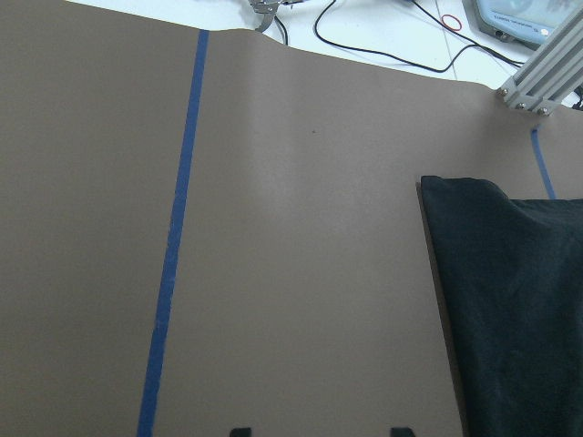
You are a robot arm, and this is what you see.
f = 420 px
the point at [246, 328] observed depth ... 32 centimetres
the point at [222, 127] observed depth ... 40 centimetres
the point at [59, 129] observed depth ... 36 centimetres
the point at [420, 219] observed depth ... 41 centimetres
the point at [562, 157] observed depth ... 51 centimetres
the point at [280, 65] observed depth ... 46 centimetres
